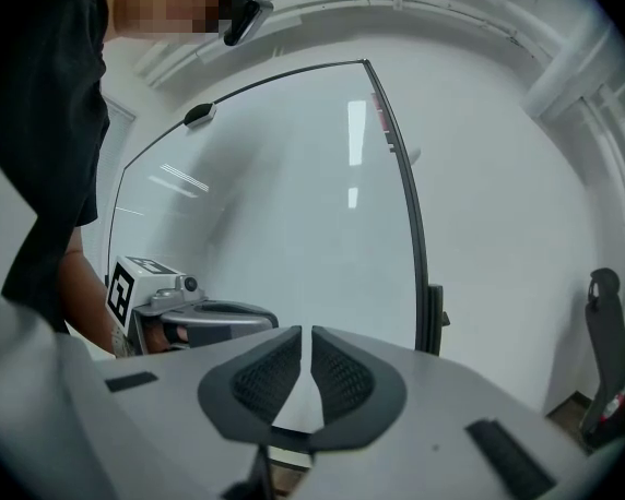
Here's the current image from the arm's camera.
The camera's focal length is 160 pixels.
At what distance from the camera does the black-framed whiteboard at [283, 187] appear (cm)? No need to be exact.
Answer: 30 cm
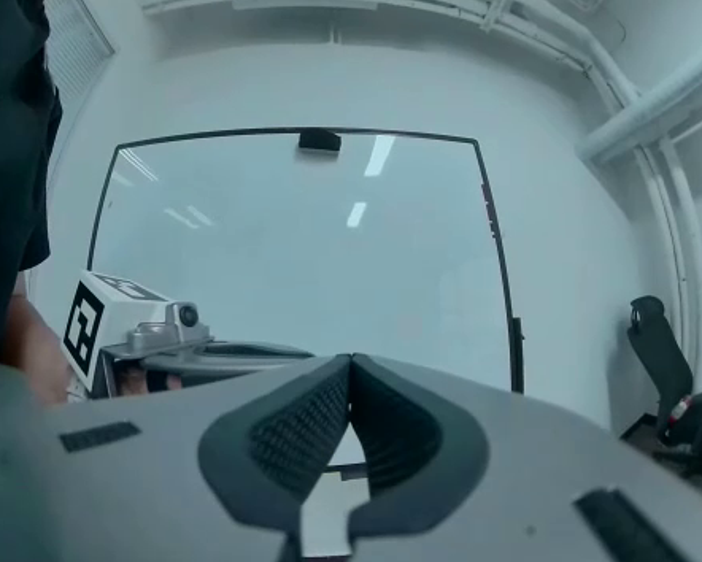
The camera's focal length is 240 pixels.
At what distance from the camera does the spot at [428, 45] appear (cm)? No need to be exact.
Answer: 104 cm
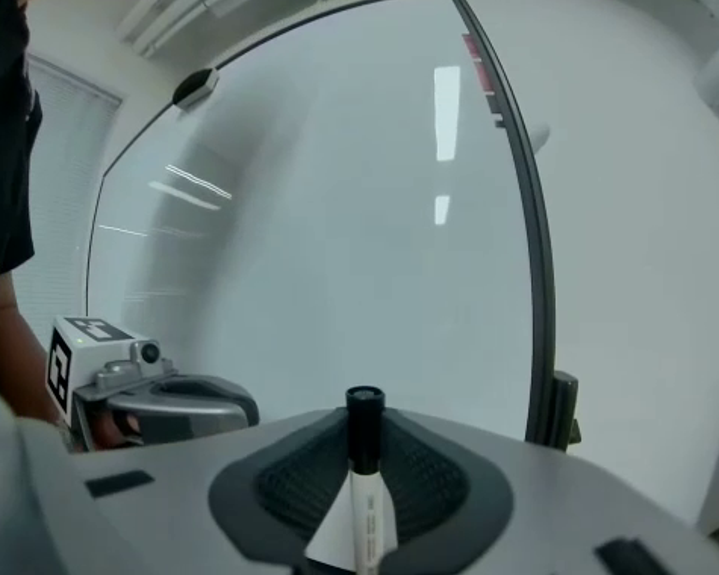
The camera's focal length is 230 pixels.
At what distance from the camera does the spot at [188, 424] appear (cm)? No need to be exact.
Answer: 11 cm
